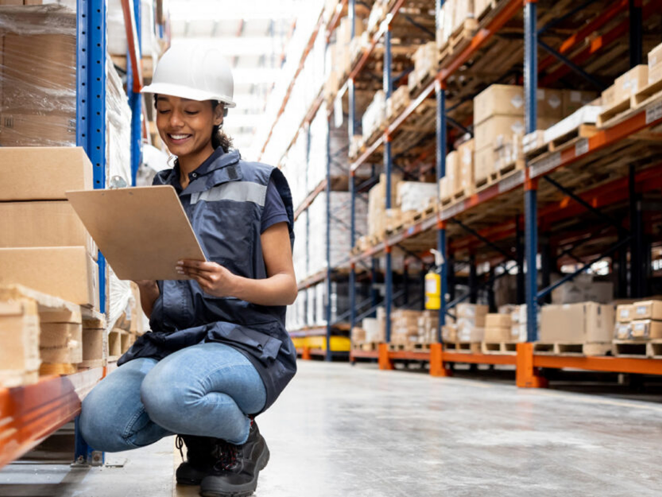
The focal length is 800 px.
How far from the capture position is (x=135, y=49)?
5163 mm

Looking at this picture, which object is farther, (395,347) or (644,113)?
(395,347)

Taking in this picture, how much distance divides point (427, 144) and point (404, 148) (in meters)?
0.42

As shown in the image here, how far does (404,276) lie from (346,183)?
94.4 inches

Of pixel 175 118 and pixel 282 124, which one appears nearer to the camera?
pixel 175 118

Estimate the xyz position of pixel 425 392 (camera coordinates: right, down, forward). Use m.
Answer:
(0.86, 1.31, 7.31)

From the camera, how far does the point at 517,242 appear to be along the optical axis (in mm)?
11096

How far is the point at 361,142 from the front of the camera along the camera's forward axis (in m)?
14.2

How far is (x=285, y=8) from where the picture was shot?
25.5m

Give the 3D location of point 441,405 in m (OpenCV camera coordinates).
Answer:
(0.82, 1.16, 5.90)

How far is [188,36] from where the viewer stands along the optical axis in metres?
27.0

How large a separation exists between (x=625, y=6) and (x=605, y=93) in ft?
6.27

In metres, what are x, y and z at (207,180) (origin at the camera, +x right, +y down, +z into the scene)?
(-0.38, -0.21, 2.47)

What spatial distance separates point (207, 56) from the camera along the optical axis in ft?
8.10

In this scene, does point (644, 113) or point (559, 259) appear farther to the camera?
point (559, 259)

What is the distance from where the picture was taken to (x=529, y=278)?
7.75 m

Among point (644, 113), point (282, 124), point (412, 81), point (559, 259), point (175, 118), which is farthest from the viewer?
point (282, 124)

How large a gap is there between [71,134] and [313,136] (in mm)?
15115

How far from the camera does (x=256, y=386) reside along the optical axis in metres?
2.29

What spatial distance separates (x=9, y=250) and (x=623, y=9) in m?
7.50

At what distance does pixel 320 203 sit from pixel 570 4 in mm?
8286

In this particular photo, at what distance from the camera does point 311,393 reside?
7102mm

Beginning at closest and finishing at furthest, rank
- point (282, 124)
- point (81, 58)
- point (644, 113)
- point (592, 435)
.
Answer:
point (81, 58) → point (592, 435) → point (644, 113) → point (282, 124)
